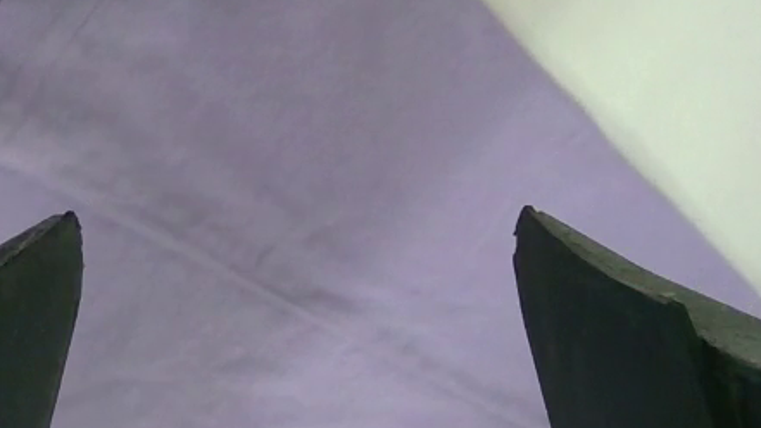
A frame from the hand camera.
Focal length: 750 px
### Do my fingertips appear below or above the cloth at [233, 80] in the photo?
The fingertips appear below the cloth at [233, 80] in the photo.

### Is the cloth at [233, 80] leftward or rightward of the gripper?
I'm going with left.

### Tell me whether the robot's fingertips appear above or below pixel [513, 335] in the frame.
In the frame, the robot's fingertips are above pixel [513, 335].

